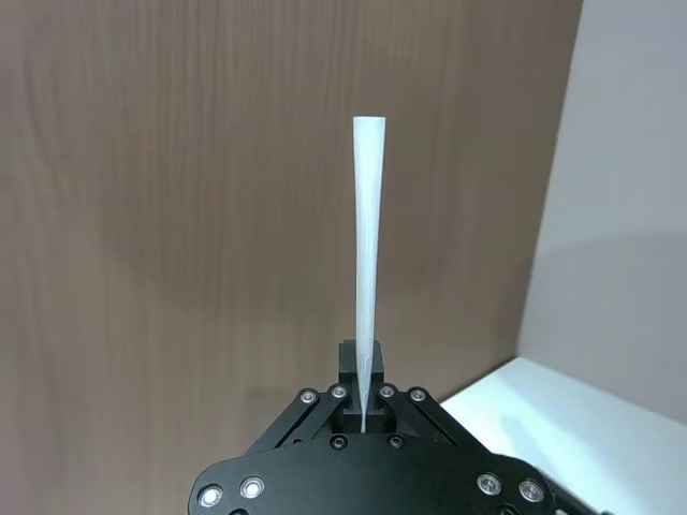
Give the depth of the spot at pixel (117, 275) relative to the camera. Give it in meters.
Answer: I'd say 0.24 meters.
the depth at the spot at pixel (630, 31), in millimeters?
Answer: About 482 millimeters from the camera.
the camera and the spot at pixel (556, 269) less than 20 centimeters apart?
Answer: nope
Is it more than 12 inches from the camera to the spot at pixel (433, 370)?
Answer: yep
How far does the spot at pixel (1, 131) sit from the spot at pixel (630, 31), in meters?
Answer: Best guess: 0.60 meters.
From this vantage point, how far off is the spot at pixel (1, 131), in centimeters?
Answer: About 19 centimeters.
